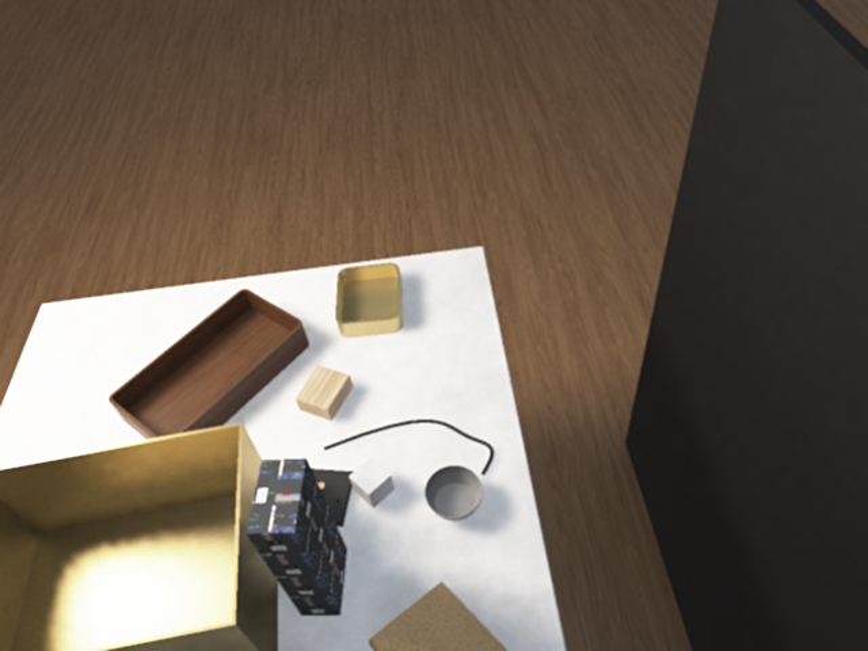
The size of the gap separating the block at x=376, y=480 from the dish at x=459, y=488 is 5 centimeters.
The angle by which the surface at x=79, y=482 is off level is 90°.
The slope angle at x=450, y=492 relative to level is 1°.
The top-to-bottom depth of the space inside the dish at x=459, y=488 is 3 centimeters.
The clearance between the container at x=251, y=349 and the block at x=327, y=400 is 6 centimeters.
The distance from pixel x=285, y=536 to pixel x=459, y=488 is 32 centimeters.
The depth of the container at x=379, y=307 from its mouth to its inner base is 3 centimeters.
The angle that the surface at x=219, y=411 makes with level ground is 89°.
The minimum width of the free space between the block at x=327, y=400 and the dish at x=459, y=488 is 19 centimeters.
